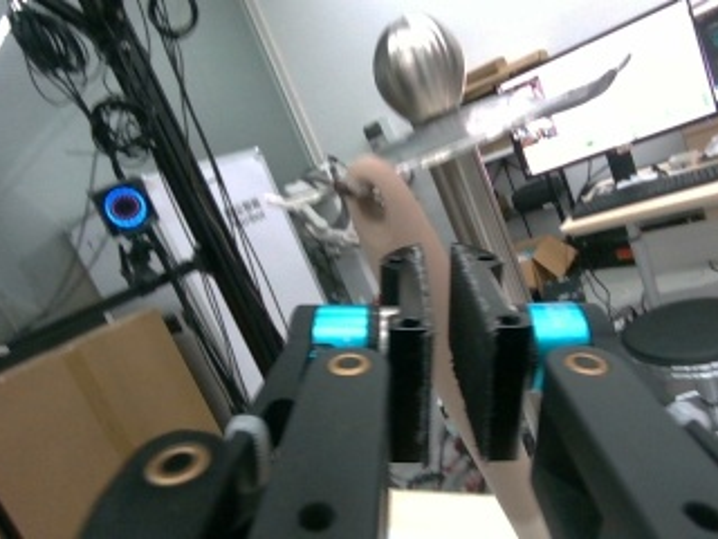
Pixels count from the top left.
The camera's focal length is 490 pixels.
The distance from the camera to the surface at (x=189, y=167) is 1.5 m.
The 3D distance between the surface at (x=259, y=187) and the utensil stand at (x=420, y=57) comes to 2.4 m.
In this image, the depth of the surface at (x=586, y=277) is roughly 2.6 m.
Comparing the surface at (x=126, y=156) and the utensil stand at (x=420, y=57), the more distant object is the surface at (x=126, y=156).
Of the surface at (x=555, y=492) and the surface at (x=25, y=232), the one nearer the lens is the surface at (x=555, y=492).
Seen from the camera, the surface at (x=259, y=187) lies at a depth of 2.5 m.
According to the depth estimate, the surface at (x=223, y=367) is 1.4 m from the camera.
